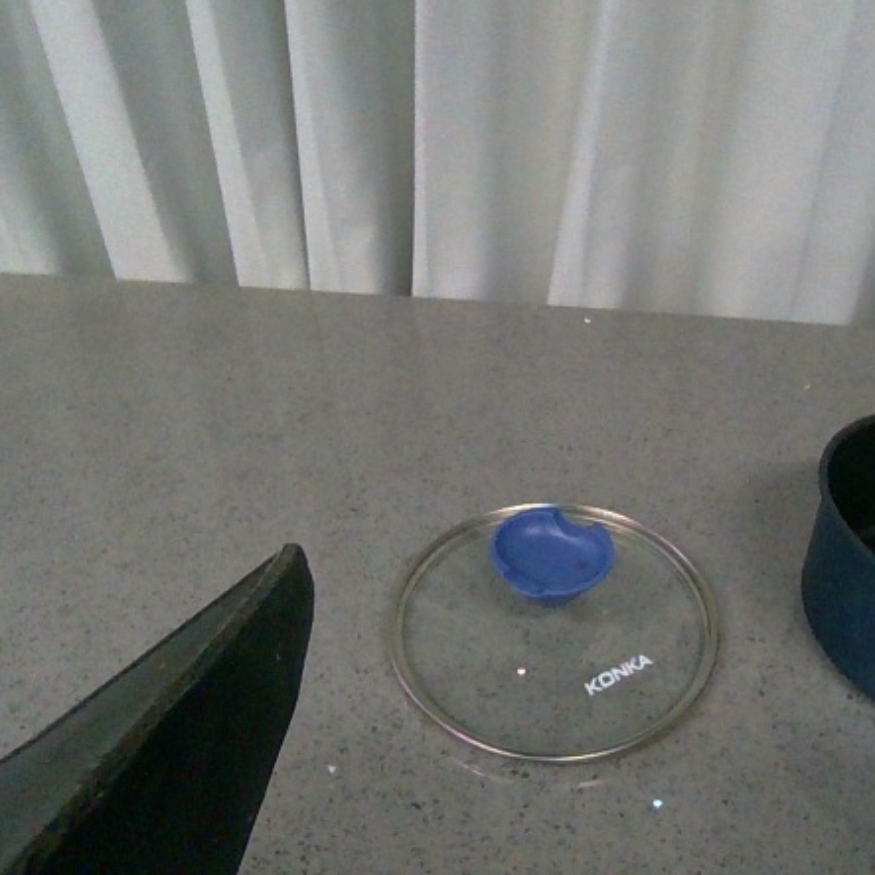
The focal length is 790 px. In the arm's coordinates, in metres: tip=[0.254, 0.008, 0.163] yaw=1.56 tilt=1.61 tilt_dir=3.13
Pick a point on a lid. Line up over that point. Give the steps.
Lid: pixel (538, 662)
Where the gripper would land: below the image
Offset right in the image ~ -0.005 m
Offset up in the image ~ 0.206 m
Image right, in the arm's axes = (cos(yaw), sin(yaw)) = (cos(1.56), sin(1.56)) = (0.011, 1.000)
Image up, in the arm's axes = (-sin(yaw), cos(yaw)) = (-1.000, 0.011)
Move = offset right * image right + offset up * image up = -0.005 * (0.011, 1.000) + 0.206 * (-1.000, 0.011) = (-0.206, -0.003) m
New position = tip + move = (0.254, 0.008) + (-0.206, -0.003) = (0.048, 0.005) m
Length of the move = sqrt((-0.206)**2 + (-0.003)**2) = 0.206 m
Lined up before the move (within 0.02 m)? 0.206 >= 0.02, so no
